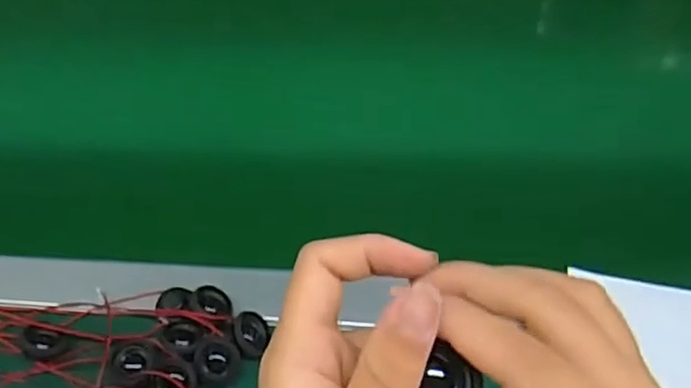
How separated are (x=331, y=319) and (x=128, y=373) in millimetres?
279

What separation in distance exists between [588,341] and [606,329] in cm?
1.1

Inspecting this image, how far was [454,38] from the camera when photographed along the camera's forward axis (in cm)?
116.2

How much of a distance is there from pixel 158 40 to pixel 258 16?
1.033 feet

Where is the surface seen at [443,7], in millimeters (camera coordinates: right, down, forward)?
(171, -331, 1135)

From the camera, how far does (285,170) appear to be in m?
1.247

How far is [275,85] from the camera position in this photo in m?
1.238

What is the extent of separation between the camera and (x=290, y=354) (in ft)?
0.676

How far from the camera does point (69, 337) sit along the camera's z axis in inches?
18.06

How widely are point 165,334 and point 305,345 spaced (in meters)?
0.278

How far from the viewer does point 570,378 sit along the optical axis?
19.2 cm

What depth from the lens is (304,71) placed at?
4.047 ft

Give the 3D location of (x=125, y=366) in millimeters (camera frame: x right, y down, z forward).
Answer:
(-152, 118, 441)

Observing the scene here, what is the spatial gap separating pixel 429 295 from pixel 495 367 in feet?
0.087

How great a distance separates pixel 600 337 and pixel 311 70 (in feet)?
3.531

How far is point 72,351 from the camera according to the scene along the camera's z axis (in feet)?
1.493

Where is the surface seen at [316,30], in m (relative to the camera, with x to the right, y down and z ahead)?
(-0.057, -0.311, 1.198)

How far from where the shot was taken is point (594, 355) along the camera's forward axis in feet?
0.655
